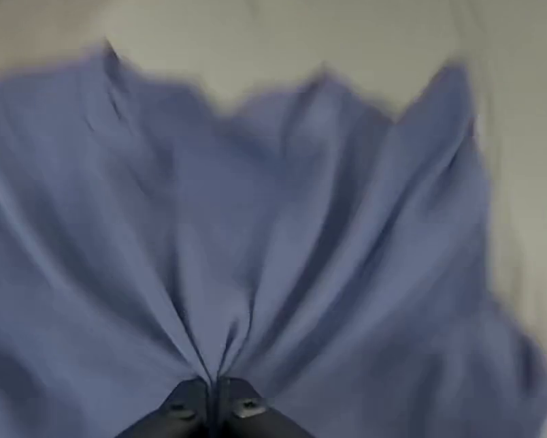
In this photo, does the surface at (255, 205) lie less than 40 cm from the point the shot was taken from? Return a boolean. True
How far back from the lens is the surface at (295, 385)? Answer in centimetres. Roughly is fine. Roughly 15 cm.
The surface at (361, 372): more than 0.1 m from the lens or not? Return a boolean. True
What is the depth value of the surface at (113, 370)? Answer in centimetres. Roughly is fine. Estimated at 14 cm.
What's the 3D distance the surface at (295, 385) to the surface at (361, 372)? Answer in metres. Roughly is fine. About 0.03 m apart.
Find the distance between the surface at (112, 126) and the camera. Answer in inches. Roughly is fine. The surface at (112, 126) sits about 8 in away.
